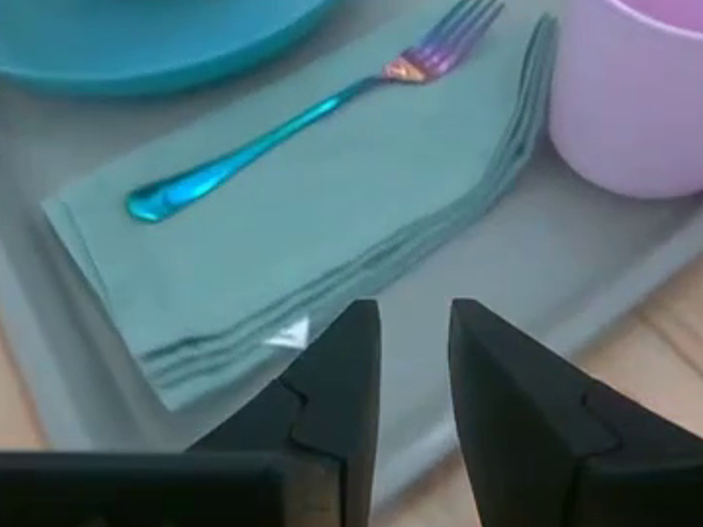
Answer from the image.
Query: Starting at the middle of the photo, does the path to the pink cup head towards or away from the left border?
Result: Away from.
Query: Which way, left or right, should the pink cup be pushed, as seen from the camera, to bring it to the middle of the picture?
Result: Left.
